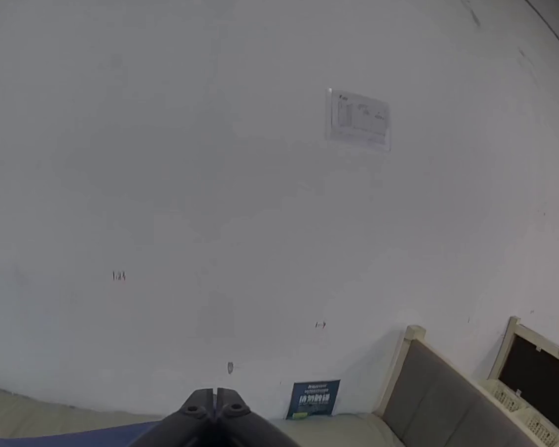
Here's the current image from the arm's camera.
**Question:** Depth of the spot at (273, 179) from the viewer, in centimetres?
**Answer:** 78.8 centimetres

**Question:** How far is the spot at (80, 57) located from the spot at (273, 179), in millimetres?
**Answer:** 692 millimetres

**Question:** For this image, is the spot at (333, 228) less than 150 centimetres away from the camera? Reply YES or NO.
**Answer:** YES

